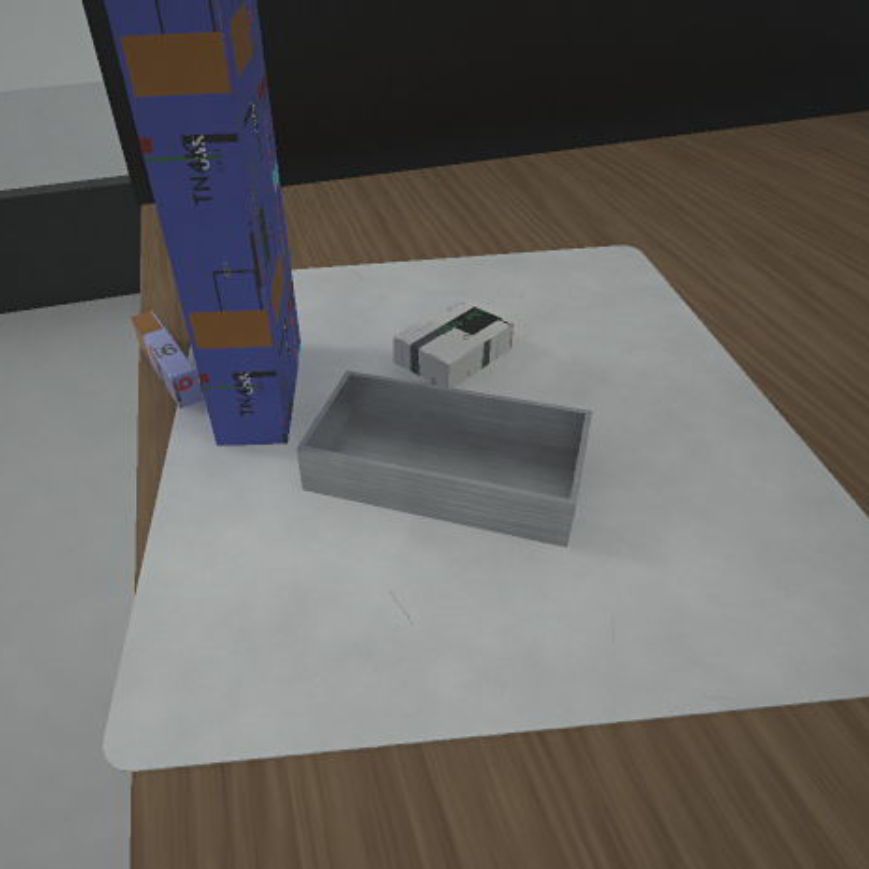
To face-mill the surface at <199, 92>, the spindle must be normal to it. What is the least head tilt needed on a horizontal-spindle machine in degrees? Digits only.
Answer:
0
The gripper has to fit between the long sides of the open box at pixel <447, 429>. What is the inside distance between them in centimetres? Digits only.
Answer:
6.5
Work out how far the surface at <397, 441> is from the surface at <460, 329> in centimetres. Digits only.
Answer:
9.8
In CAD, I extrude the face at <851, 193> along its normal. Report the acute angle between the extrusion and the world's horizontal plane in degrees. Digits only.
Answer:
90
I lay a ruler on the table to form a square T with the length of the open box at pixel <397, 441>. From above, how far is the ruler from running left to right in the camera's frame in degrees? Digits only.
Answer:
76
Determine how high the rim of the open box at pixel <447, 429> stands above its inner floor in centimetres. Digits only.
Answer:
2.6
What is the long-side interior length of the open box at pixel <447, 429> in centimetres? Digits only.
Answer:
13.0
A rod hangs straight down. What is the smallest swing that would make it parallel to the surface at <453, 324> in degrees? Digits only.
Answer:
90
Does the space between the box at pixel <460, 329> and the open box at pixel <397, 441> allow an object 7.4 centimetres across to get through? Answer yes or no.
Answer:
no
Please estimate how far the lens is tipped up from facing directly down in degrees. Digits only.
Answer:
50
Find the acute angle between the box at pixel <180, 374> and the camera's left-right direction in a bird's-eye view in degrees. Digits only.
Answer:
56
